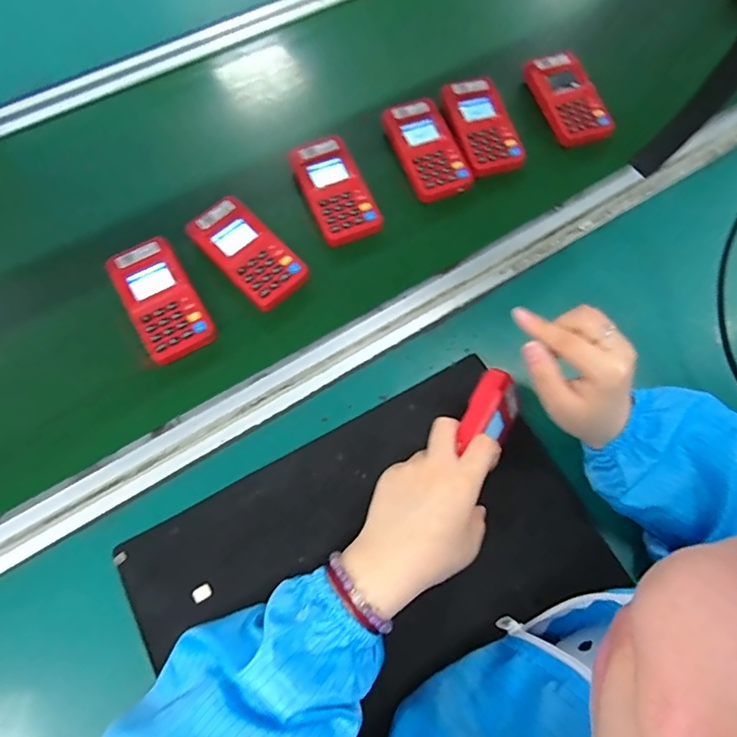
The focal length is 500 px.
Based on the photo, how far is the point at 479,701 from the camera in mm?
282

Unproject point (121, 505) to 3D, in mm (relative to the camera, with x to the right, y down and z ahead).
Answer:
(-205, 114, 416)

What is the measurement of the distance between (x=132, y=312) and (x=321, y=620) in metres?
0.330

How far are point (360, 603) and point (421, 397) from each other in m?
0.201

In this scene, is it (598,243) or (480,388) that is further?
(598,243)

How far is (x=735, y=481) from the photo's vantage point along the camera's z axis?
35.2 centimetres

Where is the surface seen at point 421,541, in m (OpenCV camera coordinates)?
(0.034, 0.110, 0.317)

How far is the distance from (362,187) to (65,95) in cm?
42.5

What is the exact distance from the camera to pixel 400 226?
0.536m

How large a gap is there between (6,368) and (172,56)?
0.462 m

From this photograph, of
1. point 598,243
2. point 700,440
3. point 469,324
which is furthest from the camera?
point 598,243

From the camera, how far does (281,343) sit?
574 mm

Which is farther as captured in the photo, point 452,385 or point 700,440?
point 452,385

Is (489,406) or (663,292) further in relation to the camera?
(663,292)

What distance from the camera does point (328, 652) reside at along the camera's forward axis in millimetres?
282

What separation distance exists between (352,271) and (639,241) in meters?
0.309

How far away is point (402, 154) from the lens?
0.550 metres

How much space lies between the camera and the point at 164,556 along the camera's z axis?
1.311 feet

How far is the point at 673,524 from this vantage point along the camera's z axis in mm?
375

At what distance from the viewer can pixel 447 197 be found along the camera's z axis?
1.776 ft

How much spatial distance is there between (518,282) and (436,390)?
15.2cm

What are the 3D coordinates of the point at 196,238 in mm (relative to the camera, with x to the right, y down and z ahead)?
(-172, -130, 500)

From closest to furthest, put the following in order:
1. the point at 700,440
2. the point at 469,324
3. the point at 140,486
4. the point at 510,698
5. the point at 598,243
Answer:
the point at 510,698
the point at 700,440
the point at 140,486
the point at 469,324
the point at 598,243
